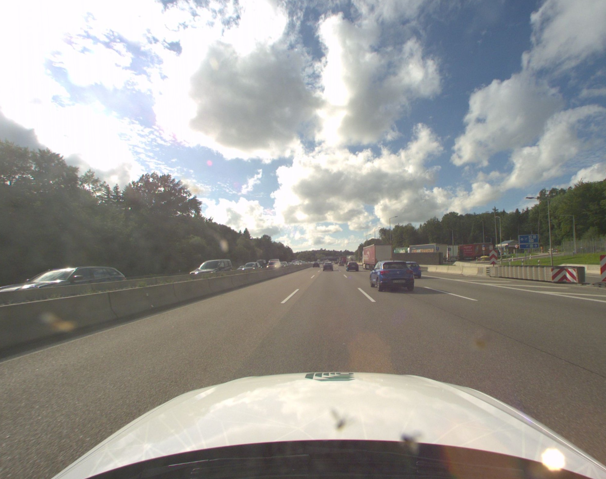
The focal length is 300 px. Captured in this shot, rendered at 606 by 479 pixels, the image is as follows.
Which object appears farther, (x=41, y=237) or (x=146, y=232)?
(x=146, y=232)

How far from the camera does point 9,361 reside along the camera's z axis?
5.22 metres

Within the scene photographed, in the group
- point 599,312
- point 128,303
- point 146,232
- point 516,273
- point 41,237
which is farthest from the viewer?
point 146,232

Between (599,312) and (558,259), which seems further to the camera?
(558,259)

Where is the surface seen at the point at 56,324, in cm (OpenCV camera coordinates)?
(-555, 193, 706)

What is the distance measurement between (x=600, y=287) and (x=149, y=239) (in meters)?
74.6

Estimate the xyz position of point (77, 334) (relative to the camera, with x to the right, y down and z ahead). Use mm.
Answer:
(-5109, 2165, 7062)

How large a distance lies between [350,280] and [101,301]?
17337 mm

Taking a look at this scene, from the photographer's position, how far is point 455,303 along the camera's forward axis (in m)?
9.69

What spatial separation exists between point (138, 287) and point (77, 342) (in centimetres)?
566

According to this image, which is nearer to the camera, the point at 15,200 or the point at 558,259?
the point at 558,259

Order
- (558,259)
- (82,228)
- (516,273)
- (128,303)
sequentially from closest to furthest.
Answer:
(128,303)
(516,273)
(558,259)
(82,228)

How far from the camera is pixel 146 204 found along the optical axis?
67.8 meters

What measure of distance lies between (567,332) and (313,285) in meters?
14.7

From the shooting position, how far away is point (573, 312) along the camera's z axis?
7.27 meters

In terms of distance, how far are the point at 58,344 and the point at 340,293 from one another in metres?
10.4

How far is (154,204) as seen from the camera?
6706 cm

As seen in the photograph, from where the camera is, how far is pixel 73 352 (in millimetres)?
5555

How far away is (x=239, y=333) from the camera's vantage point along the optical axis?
6.55m

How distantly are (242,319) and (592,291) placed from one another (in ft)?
47.9

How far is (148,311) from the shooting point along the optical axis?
1013cm

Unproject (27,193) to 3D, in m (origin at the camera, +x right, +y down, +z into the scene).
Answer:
(-38.24, -6.14, 45.20)

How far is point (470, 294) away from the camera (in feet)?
39.8
